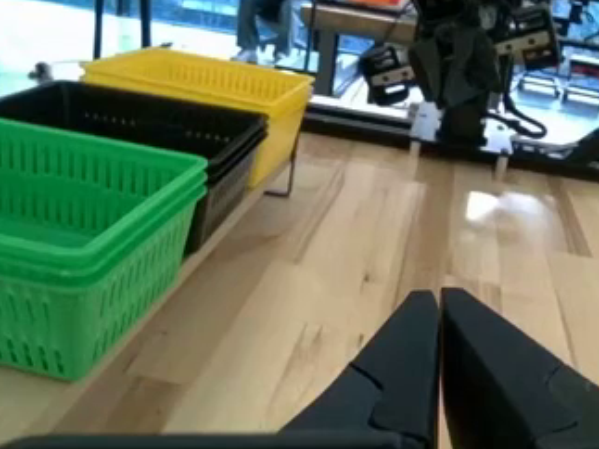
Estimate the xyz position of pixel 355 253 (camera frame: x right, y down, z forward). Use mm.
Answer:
(46, 23, 486)

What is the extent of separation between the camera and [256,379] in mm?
347

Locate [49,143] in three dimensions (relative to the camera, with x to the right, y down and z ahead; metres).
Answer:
(-0.131, -0.043, 0.337)

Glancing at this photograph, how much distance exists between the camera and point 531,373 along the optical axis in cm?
6.9

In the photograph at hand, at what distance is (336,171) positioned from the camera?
648 mm

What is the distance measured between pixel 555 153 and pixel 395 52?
0.280 metres

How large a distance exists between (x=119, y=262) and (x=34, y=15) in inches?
199.83

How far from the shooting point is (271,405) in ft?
1.079

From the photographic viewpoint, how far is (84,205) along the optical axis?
0.342 metres

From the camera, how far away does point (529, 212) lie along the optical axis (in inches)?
23.24

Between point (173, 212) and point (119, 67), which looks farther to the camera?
point (119, 67)

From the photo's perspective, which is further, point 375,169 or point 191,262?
point 375,169

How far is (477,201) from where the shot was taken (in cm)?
60.4

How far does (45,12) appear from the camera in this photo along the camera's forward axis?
467.7cm

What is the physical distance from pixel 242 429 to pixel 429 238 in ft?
0.882

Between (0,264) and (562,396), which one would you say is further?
(0,264)

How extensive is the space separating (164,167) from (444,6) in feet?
1.105

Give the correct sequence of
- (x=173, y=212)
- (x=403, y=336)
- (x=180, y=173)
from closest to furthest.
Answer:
1. (x=403, y=336)
2. (x=173, y=212)
3. (x=180, y=173)

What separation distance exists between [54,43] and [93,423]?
15.392 feet

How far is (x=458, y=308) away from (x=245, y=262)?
37.4 centimetres

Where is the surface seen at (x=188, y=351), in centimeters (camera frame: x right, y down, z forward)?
(-6.3, 7.4, 36.5)

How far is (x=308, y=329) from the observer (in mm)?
391

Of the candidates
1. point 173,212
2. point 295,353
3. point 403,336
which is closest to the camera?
point 403,336
